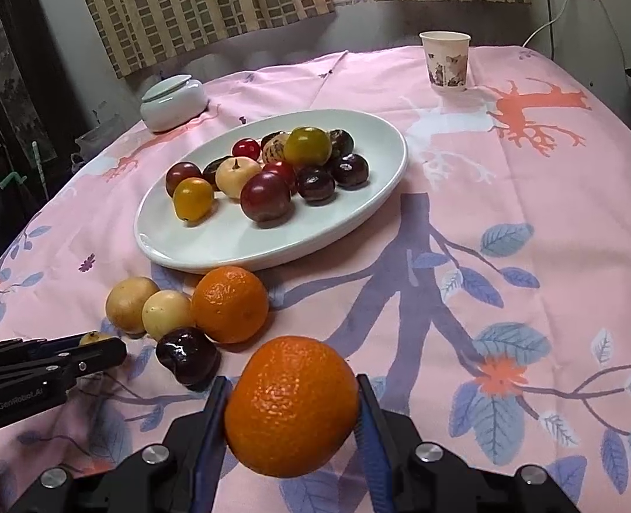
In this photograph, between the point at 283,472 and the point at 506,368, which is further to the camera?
the point at 506,368

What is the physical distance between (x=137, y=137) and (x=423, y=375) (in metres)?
0.71

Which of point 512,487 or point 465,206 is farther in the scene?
point 465,206

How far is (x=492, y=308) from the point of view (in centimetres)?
18.8

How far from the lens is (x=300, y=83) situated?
604 mm

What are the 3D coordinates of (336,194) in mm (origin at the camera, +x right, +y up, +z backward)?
(18, 52, -302)

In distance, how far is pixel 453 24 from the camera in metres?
0.93

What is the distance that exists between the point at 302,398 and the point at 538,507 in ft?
0.22

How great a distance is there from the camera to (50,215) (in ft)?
1.57

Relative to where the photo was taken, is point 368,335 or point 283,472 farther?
point 368,335

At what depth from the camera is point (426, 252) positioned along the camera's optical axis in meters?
0.23

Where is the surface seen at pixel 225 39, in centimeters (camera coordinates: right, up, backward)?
(-32.0, 83.0, -115.0)

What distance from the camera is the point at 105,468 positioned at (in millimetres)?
158

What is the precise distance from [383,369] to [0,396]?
192 mm

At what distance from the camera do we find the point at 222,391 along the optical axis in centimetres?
10.6

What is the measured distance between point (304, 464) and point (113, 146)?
743 millimetres

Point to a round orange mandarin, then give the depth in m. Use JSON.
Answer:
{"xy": [292, 407], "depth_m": 0.090}

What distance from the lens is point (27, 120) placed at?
50.26 inches
